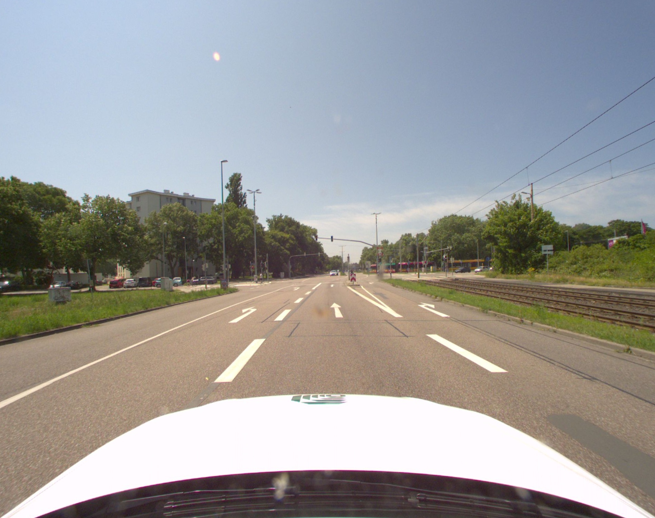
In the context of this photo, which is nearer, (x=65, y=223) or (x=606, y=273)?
(x=606, y=273)

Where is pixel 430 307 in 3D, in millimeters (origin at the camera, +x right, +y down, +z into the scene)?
(4245, 1981, 13910)

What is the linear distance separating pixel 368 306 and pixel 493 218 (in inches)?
1391

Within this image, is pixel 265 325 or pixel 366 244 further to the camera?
pixel 366 244

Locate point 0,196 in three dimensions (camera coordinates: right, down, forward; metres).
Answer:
(-37.66, -7.09, 36.77)

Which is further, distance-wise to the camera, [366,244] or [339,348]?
[366,244]

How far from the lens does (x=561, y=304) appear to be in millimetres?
14938

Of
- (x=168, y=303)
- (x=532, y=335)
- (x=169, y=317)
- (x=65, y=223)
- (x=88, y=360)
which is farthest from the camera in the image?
(x=65, y=223)

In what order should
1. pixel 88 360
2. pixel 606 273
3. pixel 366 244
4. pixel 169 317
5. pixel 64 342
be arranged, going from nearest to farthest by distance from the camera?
pixel 88 360
pixel 64 342
pixel 169 317
pixel 606 273
pixel 366 244

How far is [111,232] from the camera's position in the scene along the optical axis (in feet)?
123

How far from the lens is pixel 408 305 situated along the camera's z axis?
14.7 m

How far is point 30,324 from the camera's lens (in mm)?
9698

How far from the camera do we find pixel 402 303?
15.8 metres

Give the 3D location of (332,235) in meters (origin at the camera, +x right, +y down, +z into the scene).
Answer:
(0.59, -3.33, 49.12)

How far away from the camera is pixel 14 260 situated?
36.3 m

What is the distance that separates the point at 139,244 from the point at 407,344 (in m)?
45.9

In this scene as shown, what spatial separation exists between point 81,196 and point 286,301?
35448 millimetres

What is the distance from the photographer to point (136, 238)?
38767 millimetres

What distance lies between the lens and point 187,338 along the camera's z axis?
821cm

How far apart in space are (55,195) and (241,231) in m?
36.9

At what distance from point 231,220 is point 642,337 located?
7516 centimetres

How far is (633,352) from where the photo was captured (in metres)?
6.11

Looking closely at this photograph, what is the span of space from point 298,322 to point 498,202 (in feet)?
145
